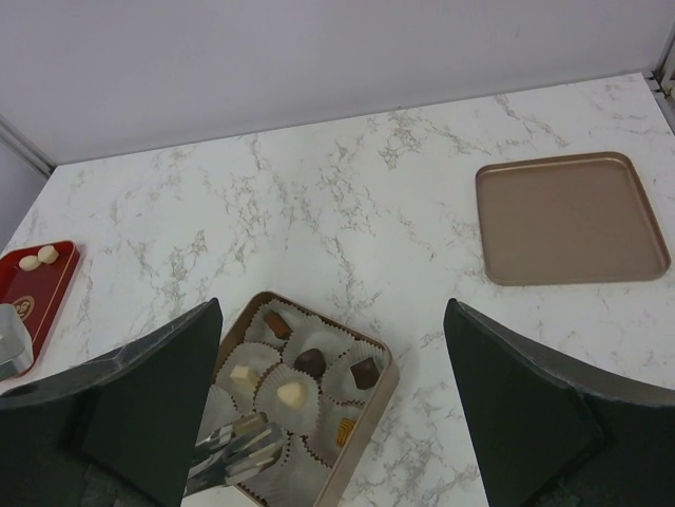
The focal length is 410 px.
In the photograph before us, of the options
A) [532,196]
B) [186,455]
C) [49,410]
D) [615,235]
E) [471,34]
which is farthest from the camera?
[471,34]

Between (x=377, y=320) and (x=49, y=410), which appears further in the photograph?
(x=377, y=320)

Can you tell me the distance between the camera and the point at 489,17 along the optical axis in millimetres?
583

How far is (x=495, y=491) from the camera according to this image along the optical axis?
0.104m

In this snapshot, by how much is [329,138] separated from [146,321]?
0.407 meters

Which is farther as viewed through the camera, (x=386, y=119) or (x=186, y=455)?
(x=386, y=119)

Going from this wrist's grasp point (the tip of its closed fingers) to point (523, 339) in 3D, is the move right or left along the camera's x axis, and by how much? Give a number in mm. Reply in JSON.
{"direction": "right", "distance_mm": 50}

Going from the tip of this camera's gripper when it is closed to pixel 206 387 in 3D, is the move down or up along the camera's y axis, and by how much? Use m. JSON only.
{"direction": "down", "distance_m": 0.022}

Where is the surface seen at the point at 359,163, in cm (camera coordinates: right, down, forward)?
(3.7, -14.3, 64.8)

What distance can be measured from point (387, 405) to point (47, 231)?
0.710 meters

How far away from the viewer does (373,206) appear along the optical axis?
1.939 ft

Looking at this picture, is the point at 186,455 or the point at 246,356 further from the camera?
the point at 246,356

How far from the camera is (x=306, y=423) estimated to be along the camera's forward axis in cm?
42.3

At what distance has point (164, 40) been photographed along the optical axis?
2.147ft

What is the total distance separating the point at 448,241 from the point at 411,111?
27.3cm

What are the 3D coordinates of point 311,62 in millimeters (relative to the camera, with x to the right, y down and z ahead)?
(-39, -310, 665)

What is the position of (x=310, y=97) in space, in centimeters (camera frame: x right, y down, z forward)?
(-4.4, -27.4, 71.9)

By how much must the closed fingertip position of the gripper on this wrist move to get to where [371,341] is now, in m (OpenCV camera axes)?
(0.040, 0.070, 0.282)

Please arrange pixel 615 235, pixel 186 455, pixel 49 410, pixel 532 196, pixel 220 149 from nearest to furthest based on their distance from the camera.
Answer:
pixel 49 410 < pixel 186 455 < pixel 615 235 < pixel 532 196 < pixel 220 149

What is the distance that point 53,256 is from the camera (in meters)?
0.698

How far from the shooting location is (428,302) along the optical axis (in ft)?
1.595

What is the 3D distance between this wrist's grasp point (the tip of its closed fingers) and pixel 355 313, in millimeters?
360

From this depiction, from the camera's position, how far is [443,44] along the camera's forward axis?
0.622 meters

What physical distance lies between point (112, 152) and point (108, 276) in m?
0.349

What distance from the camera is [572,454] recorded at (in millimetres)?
69

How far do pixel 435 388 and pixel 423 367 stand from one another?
0.026m

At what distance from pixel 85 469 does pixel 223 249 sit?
566mm
